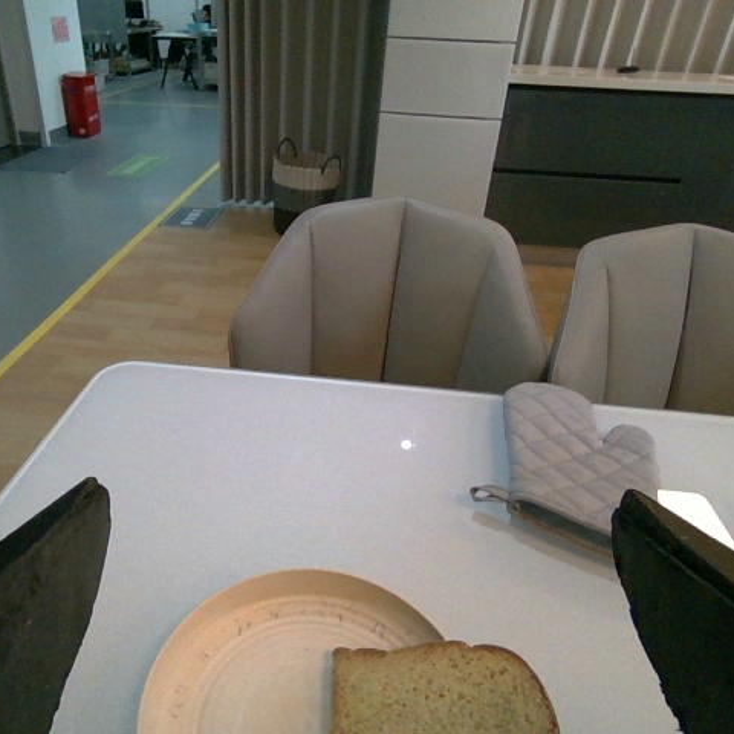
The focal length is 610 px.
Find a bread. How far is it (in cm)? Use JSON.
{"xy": [433, 687], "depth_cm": 40.1}
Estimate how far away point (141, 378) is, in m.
0.81
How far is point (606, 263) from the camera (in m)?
0.90
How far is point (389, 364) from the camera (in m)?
1.02
